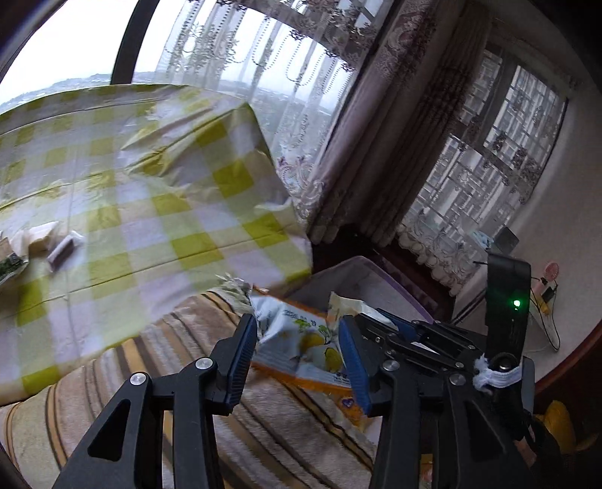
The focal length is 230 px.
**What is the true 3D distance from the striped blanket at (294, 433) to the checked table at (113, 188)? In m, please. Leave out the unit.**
0.411

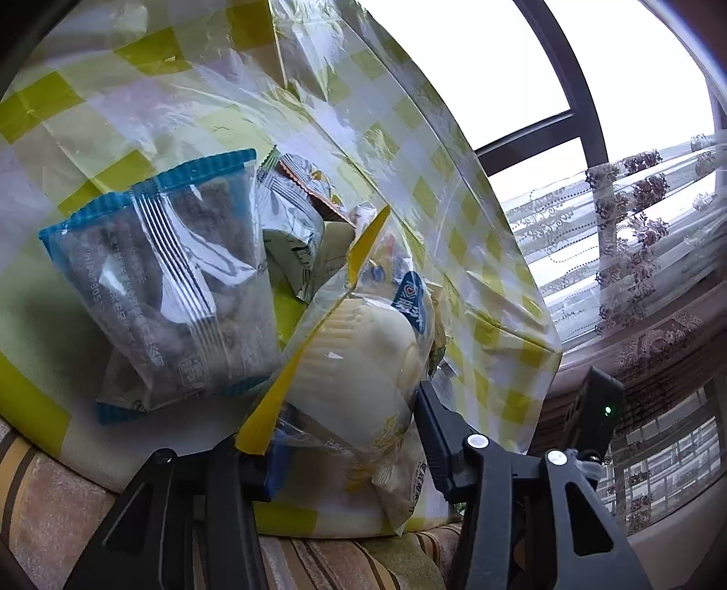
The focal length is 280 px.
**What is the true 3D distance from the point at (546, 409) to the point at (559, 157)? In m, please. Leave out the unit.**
1.059

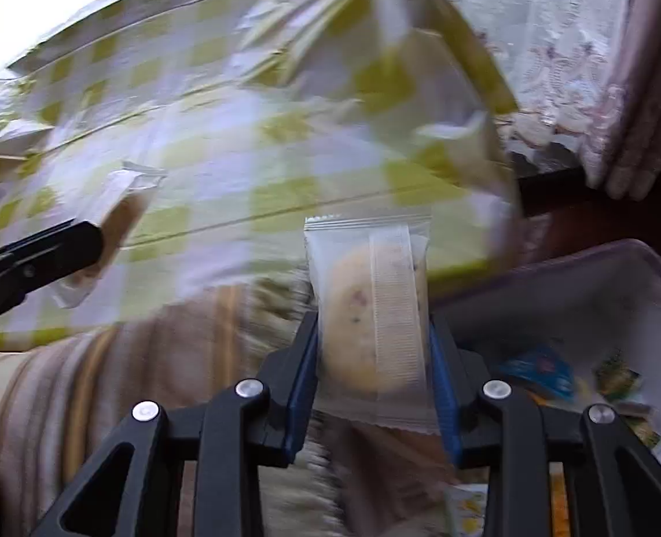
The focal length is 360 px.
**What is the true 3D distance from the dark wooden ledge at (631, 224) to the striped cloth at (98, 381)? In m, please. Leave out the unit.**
1.381

